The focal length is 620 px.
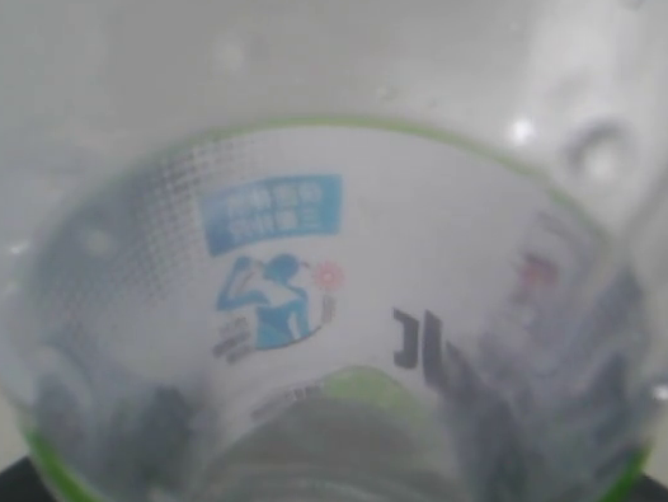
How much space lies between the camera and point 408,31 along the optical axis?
1.281ft

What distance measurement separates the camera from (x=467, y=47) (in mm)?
383

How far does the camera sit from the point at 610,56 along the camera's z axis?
0.367m

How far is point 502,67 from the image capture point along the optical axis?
378 mm

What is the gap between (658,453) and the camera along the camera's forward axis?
20.6 centimetres
